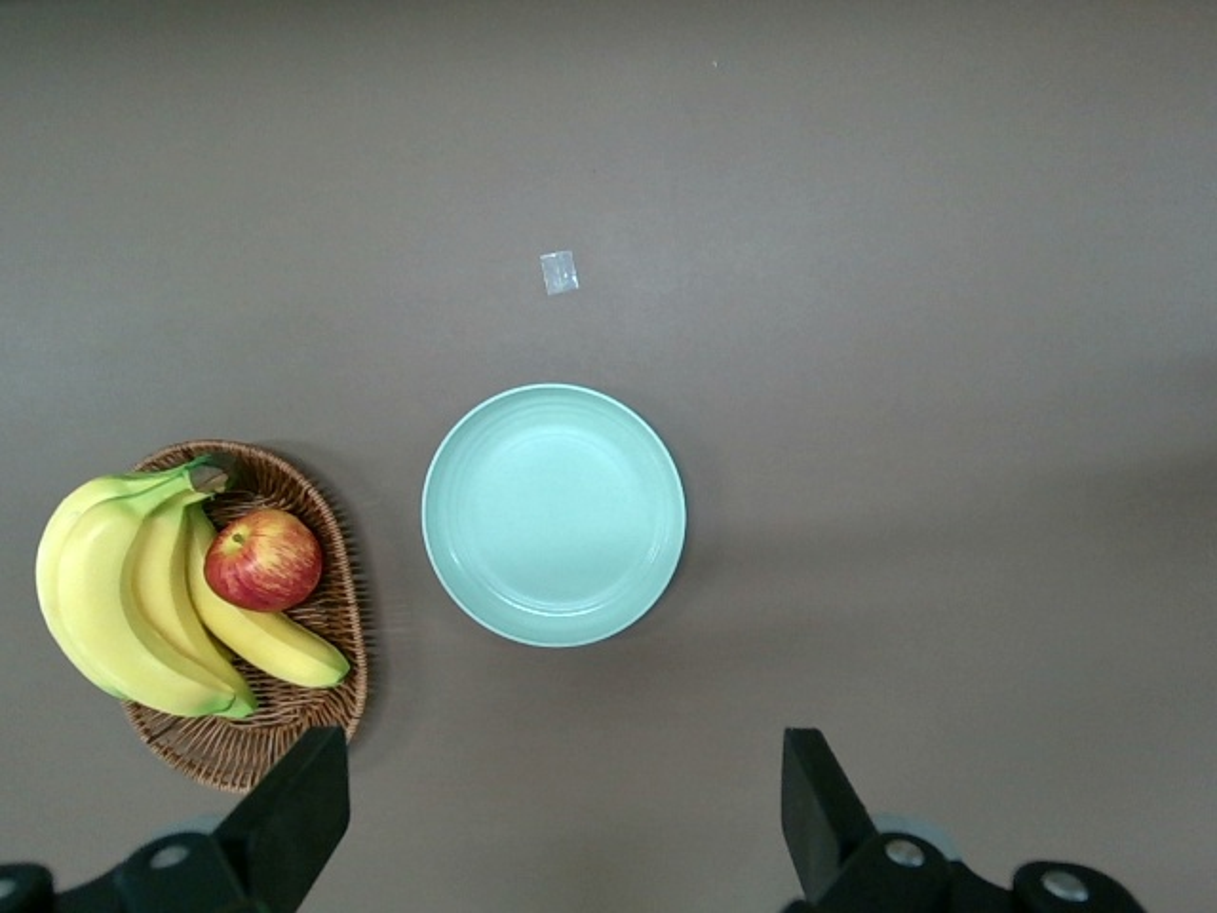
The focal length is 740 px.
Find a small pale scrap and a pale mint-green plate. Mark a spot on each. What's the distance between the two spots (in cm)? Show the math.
Small pale scrap: at (560, 271), depth ≈ 55.2 cm
Pale mint-green plate: at (552, 514), depth ≈ 56.5 cm
Gap across the image ≈ 18.3 cm
Depth gap = 56.5 − 55.2 = 1.3 cm
Straight-line distance = √(gap across the image² + depth gap²) = √(18.3² + 1.3²) = 18.3 cm
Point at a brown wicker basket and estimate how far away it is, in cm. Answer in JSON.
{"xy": [333, 571], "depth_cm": 56.7}
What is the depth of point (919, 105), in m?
0.521
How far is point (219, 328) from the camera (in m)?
0.576
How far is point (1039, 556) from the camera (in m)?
0.547
